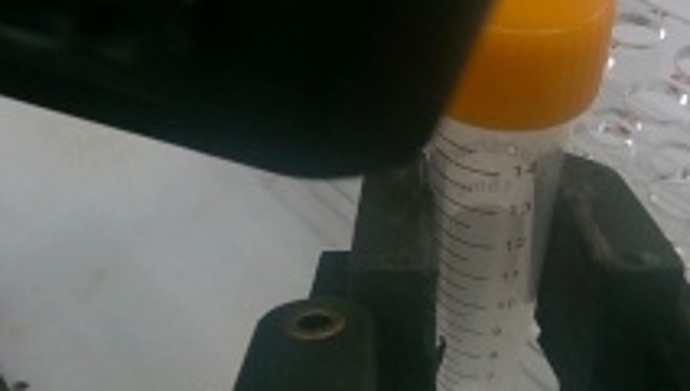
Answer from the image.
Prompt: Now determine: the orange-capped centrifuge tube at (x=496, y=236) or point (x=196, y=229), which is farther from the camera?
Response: point (x=196, y=229)

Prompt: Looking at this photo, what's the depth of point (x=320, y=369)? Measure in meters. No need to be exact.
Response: 0.07 meters

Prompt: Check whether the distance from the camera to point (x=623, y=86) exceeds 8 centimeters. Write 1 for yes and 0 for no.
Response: 1

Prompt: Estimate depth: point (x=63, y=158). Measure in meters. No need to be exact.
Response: 0.29 meters

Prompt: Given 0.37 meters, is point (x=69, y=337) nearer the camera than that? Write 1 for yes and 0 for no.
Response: 1

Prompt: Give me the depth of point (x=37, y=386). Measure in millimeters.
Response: 219 millimeters

